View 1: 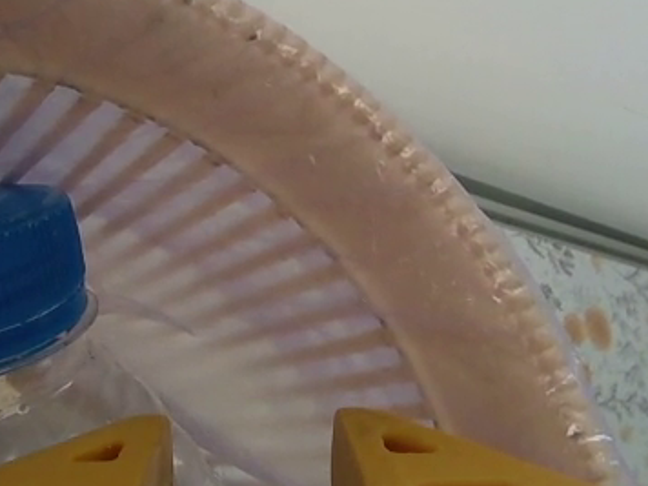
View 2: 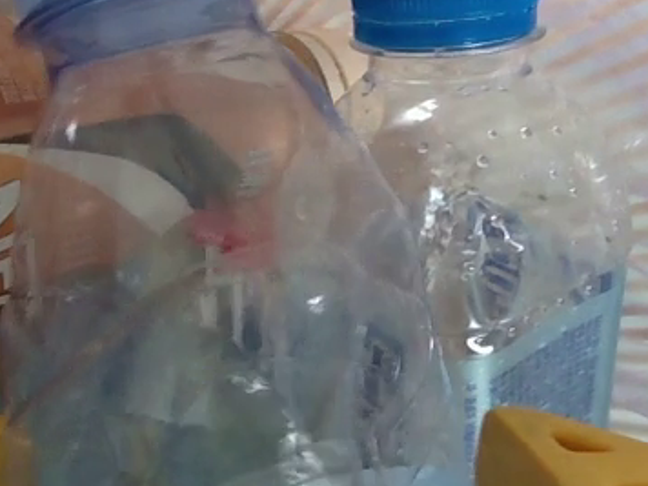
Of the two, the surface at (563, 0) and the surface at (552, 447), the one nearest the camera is the surface at (552, 447).
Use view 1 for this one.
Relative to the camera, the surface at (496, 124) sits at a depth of 57.5 centimetres.
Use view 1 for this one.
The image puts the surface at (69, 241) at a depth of 11.1 centimetres.
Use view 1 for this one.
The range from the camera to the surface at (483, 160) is 64.1 centimetres.
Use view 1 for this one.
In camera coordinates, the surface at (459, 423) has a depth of 10.6 centimetres.
